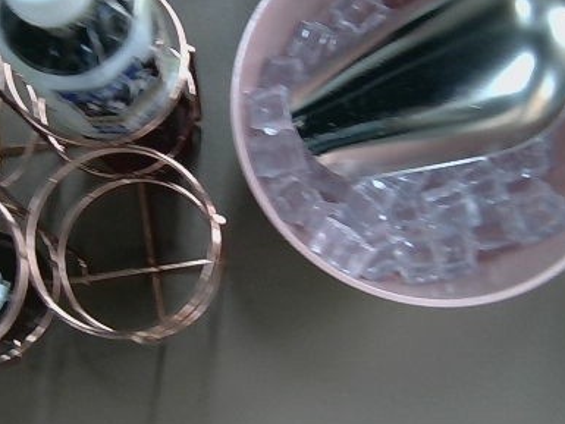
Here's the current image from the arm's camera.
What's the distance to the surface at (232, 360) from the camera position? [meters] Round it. 0.41 meters.
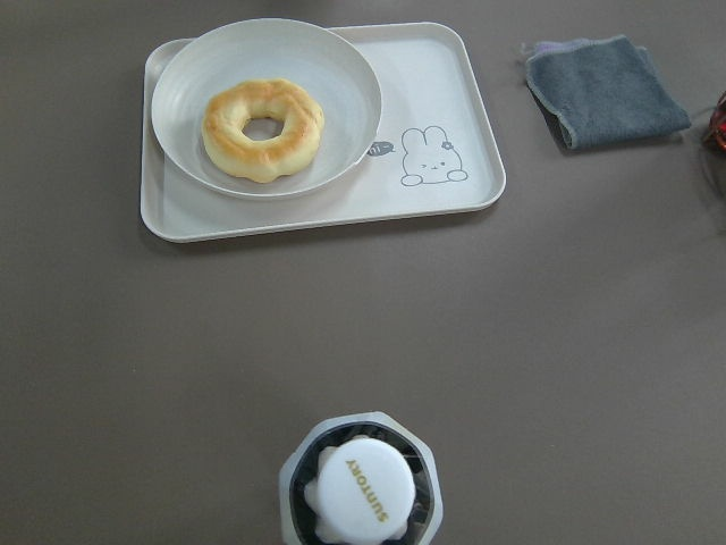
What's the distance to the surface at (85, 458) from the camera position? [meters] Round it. 0.35 meters.
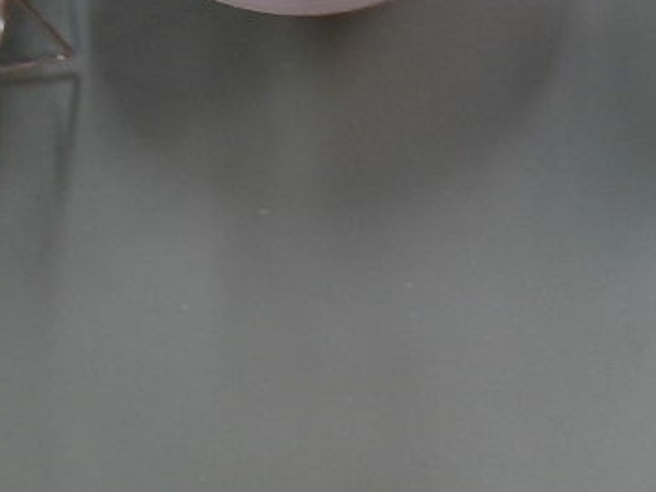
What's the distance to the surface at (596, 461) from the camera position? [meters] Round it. 0.32 meters.
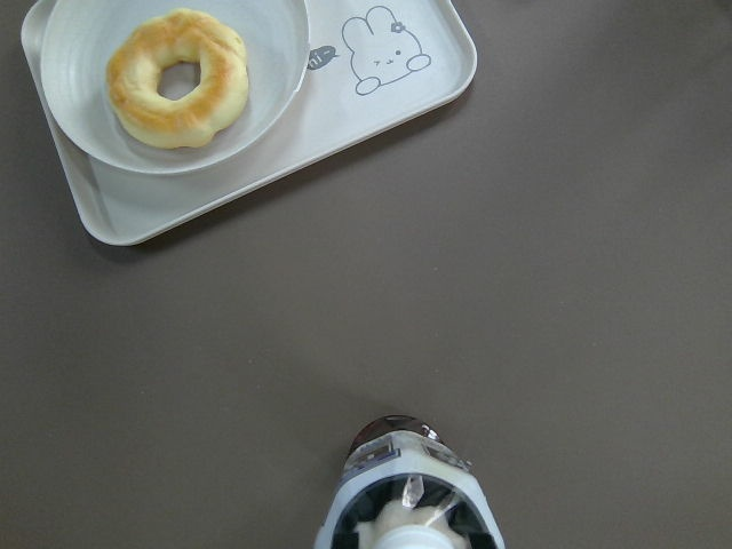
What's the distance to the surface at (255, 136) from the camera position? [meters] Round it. 0.37 meters.
